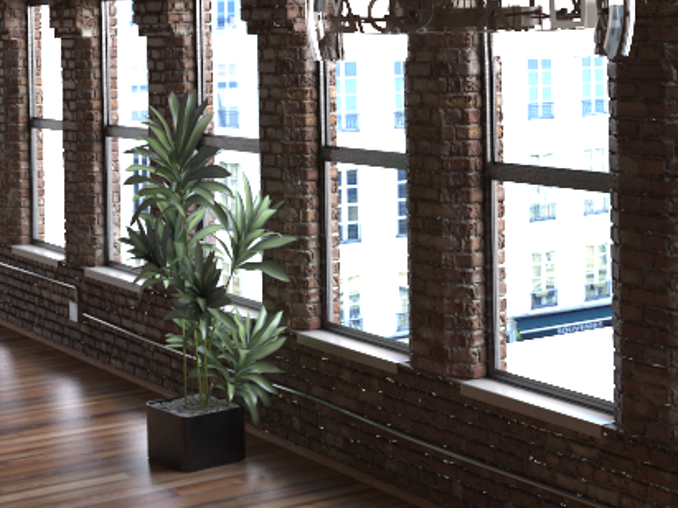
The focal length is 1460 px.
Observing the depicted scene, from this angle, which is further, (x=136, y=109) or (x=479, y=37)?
(x=136, y=109)

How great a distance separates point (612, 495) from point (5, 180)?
706 centimetres

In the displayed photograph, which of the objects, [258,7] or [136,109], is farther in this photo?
[136,109]

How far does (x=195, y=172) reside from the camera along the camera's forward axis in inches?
313

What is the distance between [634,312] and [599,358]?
510 mm

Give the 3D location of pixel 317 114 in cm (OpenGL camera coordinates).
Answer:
(-12, 80, -837)

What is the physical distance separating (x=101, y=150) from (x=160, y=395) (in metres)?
1.99

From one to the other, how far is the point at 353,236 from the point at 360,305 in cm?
38

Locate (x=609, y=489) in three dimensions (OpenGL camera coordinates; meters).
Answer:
(1.14, -0.98, -6.50)

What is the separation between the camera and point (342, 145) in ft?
27.1

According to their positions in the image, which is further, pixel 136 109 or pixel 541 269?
pixel 136 109

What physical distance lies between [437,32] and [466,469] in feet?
14.3

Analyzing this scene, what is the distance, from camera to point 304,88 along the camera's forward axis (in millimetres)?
8311

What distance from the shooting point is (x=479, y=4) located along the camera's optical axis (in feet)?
10.6

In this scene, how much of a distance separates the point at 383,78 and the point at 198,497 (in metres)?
2.40

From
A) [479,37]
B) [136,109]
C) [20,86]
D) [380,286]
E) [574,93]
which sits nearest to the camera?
[479,37]

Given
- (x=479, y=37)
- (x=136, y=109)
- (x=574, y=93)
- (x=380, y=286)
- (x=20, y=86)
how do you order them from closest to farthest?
(x=479, y=37), (x=574, y=93), (x=380, y=286), (x=136, y=109), (x=20, y=86)

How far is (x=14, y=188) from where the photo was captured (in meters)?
12.1

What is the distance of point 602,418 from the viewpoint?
21.6ft

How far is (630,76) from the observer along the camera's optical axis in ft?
20.0

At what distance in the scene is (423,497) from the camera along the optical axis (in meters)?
7.62

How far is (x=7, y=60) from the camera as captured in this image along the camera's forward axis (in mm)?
11942

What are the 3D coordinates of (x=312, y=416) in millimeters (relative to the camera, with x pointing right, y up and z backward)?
(-154, -897, -8428)
